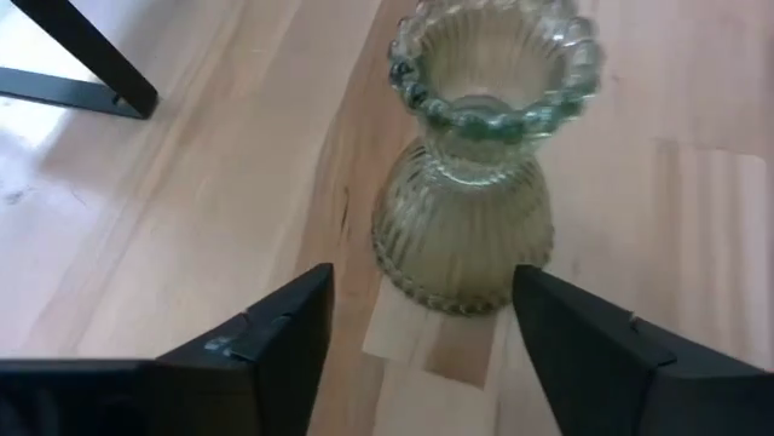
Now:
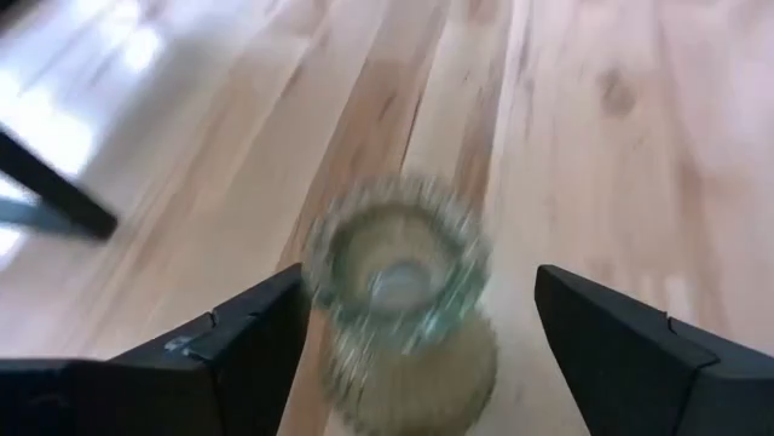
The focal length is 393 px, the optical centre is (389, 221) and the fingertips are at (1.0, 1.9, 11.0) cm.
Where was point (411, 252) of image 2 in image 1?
[494, 91]
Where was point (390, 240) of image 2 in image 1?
[472, 72]
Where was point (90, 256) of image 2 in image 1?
[134, 131]
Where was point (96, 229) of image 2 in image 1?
[137, 107]
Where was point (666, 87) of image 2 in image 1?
out of view
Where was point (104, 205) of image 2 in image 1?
[147, 78]
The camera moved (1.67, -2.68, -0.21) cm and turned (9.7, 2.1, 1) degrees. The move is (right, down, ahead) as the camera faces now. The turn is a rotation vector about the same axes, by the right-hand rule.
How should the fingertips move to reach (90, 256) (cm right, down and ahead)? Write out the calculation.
In image 1: (134, 131)
Lens distortion: small
Without the rotation = (134, 131) rotated by (-9.7, -2.1, -1) degrees = (118, 202)
Shift in y = 202 − 256 = -54 px
Pixels from centre = 202 − 221 = -19 px
Depth = (focal length × move down − pixels from centre × move ahead) ÷ shift = (393 × (-2.68) − (-19) × (-0.21)) ÷ (-54) = (-1053.24 − 3.99) ÷ (-54) = -1057.23 ÷ (-54) = 19.6 cm
Right of the camera ≈ -15.2 cm
Down from the camera ≈ 1.7 cm
Offset = (right, down, depth) − fingertips = (-15.2, 1.7, 19.6) − (1.0, 1.9, 11.0) = (-16.2, -0.2, 8.6) cm
Would closing now pinch that exact spot? no
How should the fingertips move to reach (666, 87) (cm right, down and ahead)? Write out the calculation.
In image 1: out of view, so can't triangulate
Depth by eye ≈ 22.5 cm
Right of the camera ≈ 16.1 cm
Down from the camera ≈ -7.8 cm
Offset = (right, down, depth) − fingertips = (16.1, -7.8, 22.5) − (1.0, 1.9, 11.0) = (15.1, -9.7, 11.5) cm
Would closing now pinch that exact spot? no
